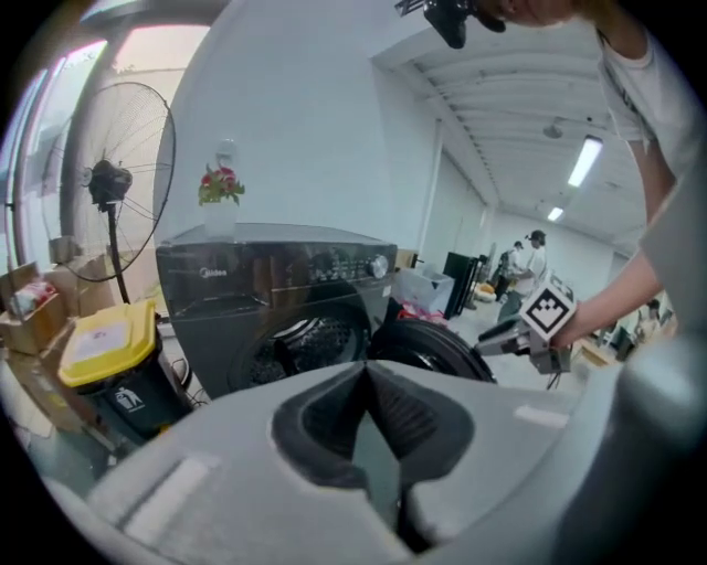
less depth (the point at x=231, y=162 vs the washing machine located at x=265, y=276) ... The washing machine located at x=265, y=276.
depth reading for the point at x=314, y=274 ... 352 mm.
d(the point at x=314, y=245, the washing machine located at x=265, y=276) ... 114 mm.
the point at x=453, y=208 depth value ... 2587 mm.
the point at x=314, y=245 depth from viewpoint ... 334 mm.
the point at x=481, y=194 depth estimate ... 3484 mm.
